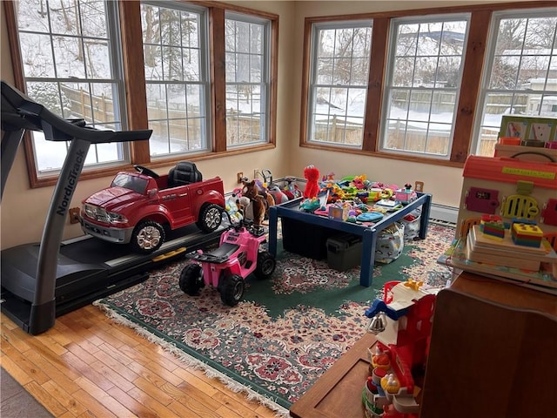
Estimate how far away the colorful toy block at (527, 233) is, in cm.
117.2
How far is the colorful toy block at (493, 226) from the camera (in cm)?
123.3
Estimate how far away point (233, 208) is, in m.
4.43
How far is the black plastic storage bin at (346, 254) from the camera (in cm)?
335.7
